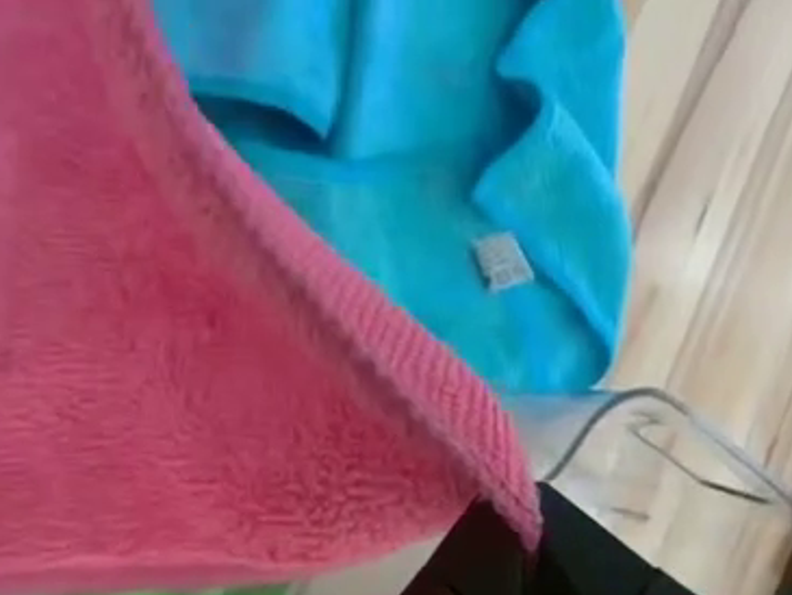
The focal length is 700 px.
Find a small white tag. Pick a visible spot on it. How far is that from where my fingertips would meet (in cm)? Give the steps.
Where the fingertips would meet: at (529, 509), depth ~ 10.9 cm
Small white tag: at (502, 263), depth ~ 27.3 cm
Forward = object depth - fingertip depth = 27.3 - 10.9 = 16.4 cm
Right of the fingertips ~ 0.5 cm
Down from the fingertips ~ -6.7 cm
Distance = sqrt(forward**2 + right**2 + down**2) = sqrt(16.4**2 + 0.5**2 + (-6.7)**2) = 17.7 cm
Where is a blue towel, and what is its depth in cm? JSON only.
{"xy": [415, 109], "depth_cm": 25.6}
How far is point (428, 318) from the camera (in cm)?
26.8
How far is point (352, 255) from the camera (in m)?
0.22
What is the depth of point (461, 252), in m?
0.27
